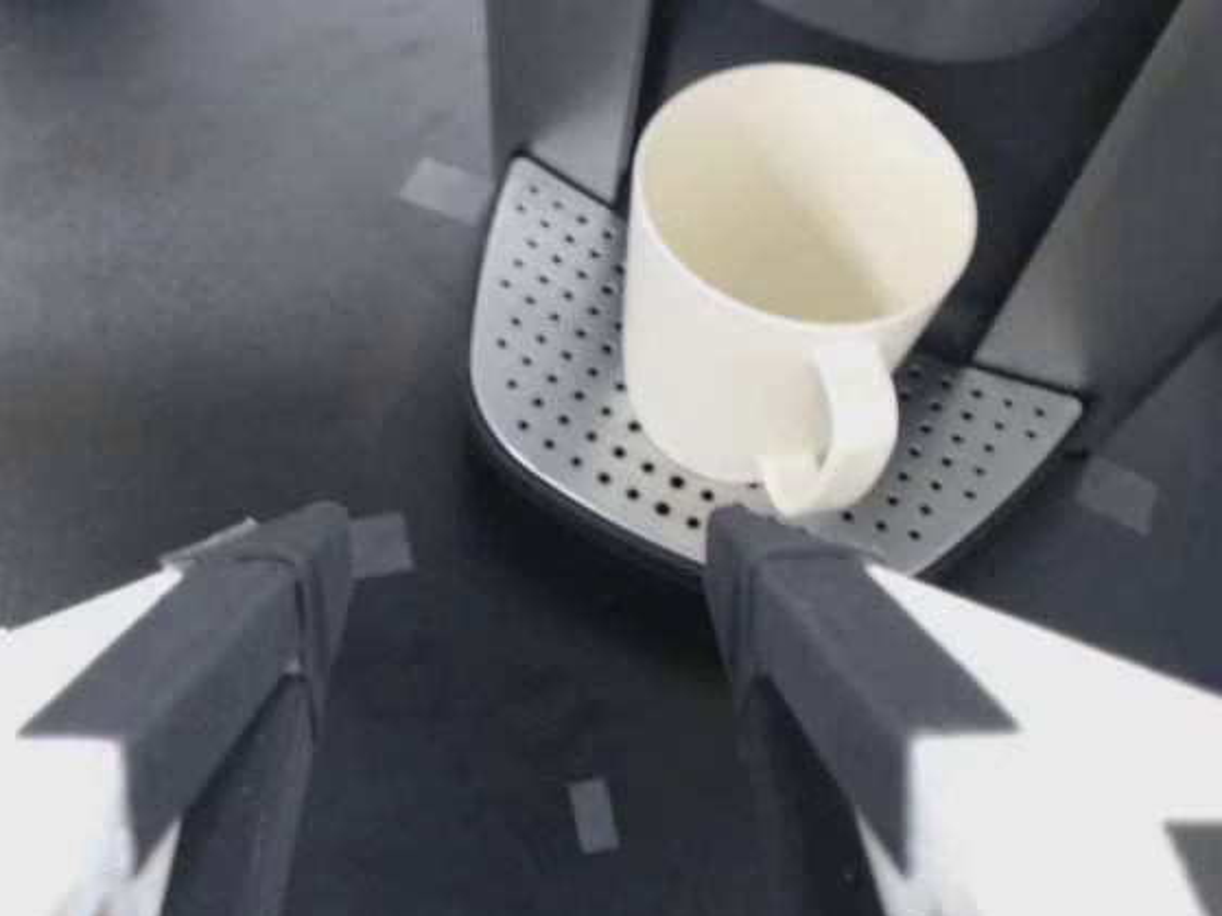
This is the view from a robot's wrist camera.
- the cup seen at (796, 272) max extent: 10.8 centimeters.
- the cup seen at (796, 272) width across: 7.2 centimeters.
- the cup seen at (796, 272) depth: 39.0 centimeters.
